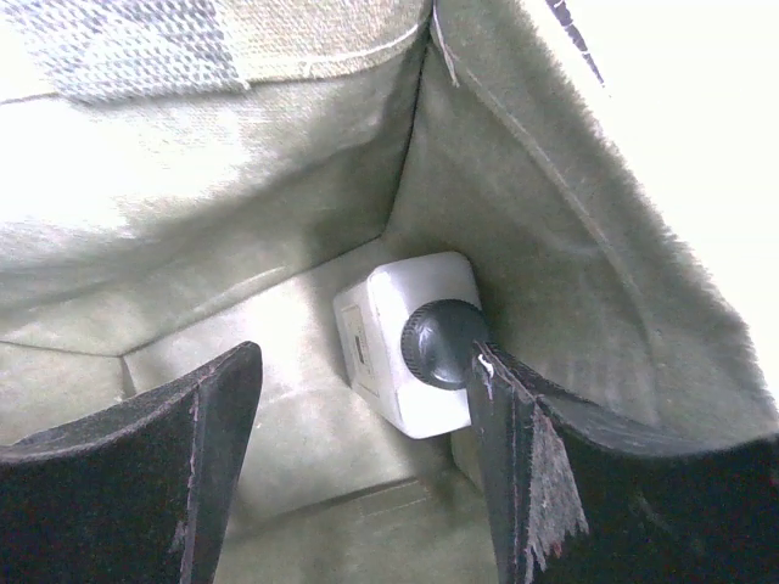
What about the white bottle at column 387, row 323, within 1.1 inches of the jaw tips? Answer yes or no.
no
